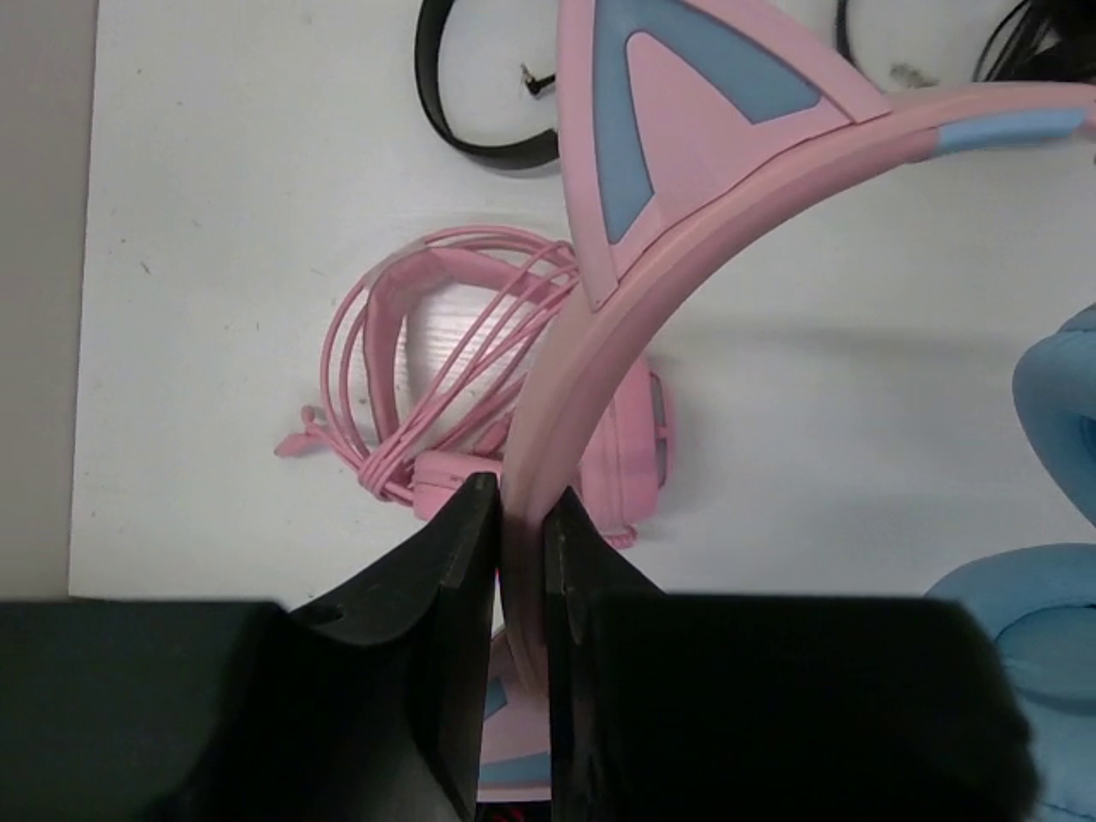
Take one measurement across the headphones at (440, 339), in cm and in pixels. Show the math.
Actual size ≈ 18.0 cm
Endpoints: (374, 494), (489, 227)
Size in the image = √((489 − 374)² + (494 − 227)²) = 291 px
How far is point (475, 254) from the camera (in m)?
0.39
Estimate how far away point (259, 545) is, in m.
0.46
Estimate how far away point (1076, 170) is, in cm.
38.8
